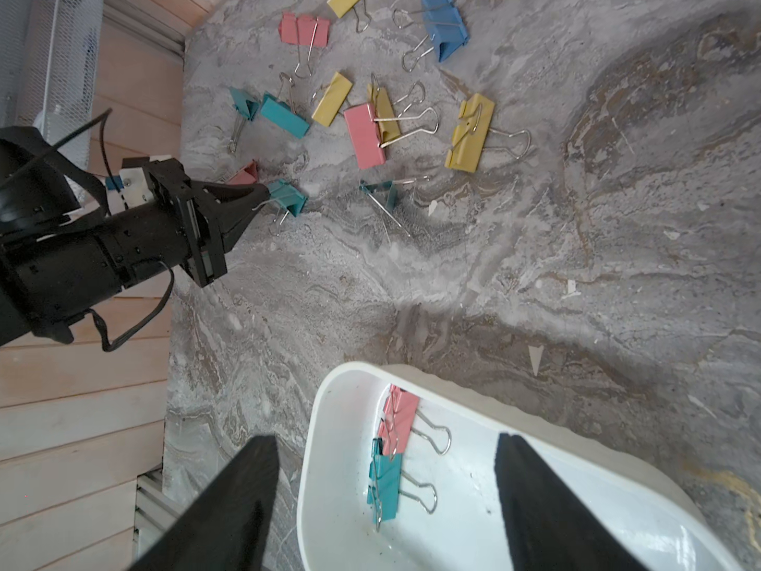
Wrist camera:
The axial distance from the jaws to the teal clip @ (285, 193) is 33.1 centimetres.
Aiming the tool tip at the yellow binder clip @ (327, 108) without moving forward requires 6.8 centimetres left and 5.0 centimetres up.
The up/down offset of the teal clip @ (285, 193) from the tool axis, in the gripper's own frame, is 3.7 centimetres down.
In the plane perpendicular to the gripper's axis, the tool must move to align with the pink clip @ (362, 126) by 2.7 centimetres left and 4.3 centimetres up.
